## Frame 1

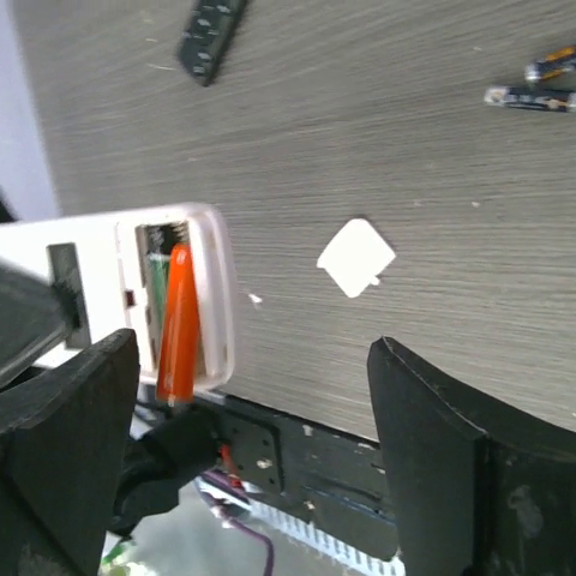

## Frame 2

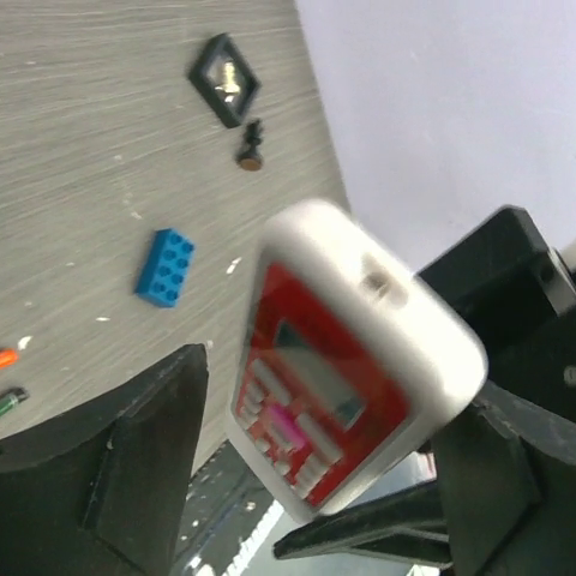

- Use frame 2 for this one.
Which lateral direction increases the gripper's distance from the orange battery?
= right
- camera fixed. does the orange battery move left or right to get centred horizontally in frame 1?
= right
